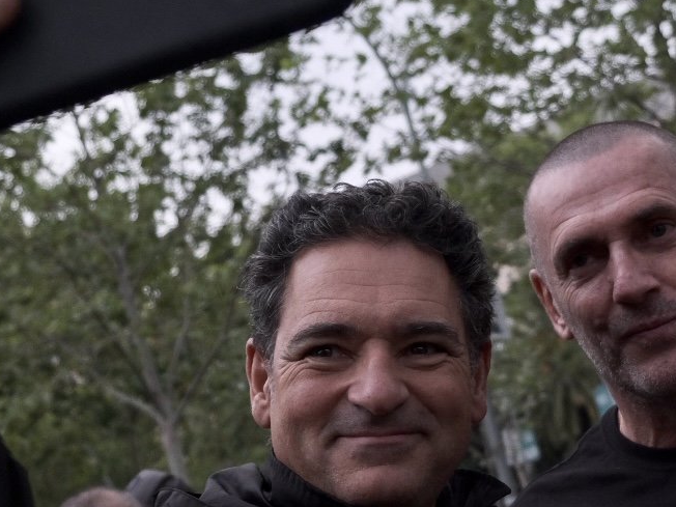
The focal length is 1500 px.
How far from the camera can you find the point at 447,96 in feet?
53.3

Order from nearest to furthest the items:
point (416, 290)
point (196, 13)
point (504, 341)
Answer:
point (196, 13) < point (416, 290) < point (504, 341)

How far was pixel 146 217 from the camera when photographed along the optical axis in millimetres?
17328

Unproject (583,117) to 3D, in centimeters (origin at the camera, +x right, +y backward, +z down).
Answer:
(278, -1705, -153)

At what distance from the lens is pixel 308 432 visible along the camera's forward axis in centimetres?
213

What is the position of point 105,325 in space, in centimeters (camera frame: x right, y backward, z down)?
(-287, -1865, 89)

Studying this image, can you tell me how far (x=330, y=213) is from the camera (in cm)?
229

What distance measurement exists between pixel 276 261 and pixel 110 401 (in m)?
22.2

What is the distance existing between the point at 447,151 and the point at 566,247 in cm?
1445

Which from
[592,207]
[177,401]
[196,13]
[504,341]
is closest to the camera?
[196,13]

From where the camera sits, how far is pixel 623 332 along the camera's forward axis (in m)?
2.68

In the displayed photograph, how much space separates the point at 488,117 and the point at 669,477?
13914 mm

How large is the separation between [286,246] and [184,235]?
50.6ft

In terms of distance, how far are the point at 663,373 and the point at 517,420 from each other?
30707mm

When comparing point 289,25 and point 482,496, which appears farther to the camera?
point 482,496

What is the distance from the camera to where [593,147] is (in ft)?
9.38

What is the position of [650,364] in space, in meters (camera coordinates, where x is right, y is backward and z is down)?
(0.55, -2.63, 0.20)

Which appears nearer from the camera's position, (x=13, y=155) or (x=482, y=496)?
(x=482, y=496)

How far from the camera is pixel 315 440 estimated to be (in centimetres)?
212

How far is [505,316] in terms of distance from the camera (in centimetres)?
2682

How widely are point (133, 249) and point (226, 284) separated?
1697 millimetres

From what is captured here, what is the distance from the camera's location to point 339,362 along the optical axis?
7.12ft

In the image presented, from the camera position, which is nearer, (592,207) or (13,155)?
(592,207)
